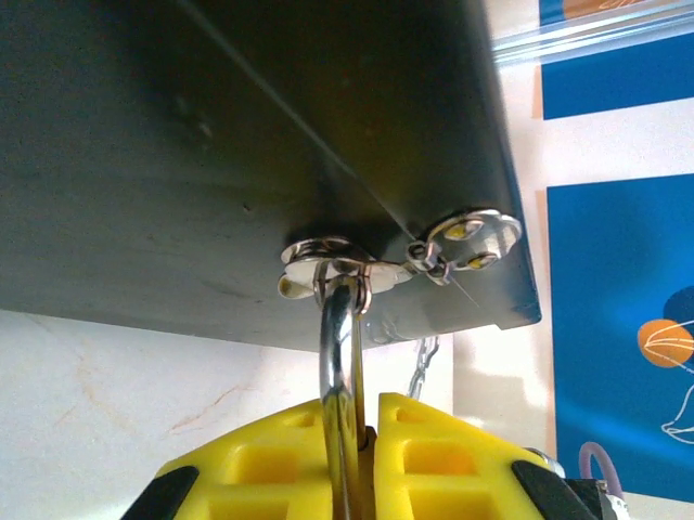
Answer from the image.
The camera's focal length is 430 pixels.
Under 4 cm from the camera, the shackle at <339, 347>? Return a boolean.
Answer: false
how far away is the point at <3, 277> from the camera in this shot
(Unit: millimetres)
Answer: around 92 mm
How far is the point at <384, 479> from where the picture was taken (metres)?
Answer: around 0.061 m
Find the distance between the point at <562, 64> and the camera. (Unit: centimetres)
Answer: around 67.9 cm
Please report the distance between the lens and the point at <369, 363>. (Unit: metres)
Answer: around 0.315 m
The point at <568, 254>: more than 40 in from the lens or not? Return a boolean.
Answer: false
